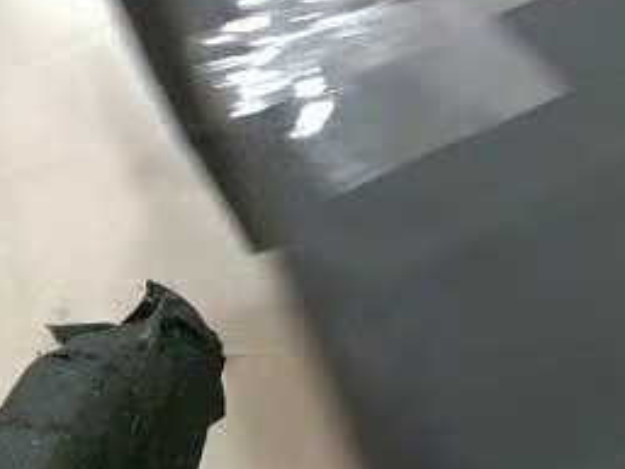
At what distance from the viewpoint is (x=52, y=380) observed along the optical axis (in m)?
0.085

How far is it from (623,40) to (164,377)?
0.168 meters

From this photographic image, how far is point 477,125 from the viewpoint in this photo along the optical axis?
0.726 ft

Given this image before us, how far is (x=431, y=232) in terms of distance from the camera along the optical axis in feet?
0.660

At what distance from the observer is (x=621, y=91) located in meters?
0.212

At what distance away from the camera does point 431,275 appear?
0.191 m

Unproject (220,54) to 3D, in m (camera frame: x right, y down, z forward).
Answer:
(-0.025, -0.051, 0.290)

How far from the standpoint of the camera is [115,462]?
0.260ft

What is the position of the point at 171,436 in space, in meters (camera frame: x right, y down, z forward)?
(-0.012, 0.018, 0.093)

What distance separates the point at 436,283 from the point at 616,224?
36 mm

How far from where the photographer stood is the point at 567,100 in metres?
0.216

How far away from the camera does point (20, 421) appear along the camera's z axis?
0.260 ft

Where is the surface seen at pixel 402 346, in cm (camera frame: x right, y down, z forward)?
(1.7, 2.0, 18.0)

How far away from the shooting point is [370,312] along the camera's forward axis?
0.622ft
